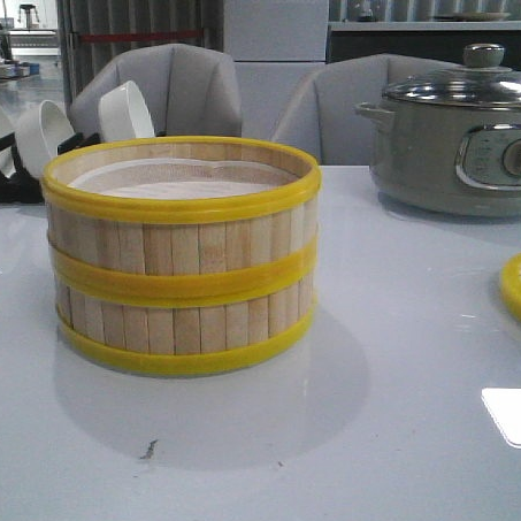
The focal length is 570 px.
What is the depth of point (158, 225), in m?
0.360
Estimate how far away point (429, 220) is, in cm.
70.7
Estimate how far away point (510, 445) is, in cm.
33.9
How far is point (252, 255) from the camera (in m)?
0.382
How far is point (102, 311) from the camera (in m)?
0.397
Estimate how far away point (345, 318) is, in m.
0.482
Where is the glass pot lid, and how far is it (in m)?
(483, 78), 0.697 m
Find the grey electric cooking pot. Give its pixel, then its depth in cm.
(434, 160), 66.5 cm
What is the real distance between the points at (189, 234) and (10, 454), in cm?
17.1
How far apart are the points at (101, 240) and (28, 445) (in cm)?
13.5
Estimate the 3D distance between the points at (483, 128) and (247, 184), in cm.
29.3
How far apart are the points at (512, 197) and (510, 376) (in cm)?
32.3
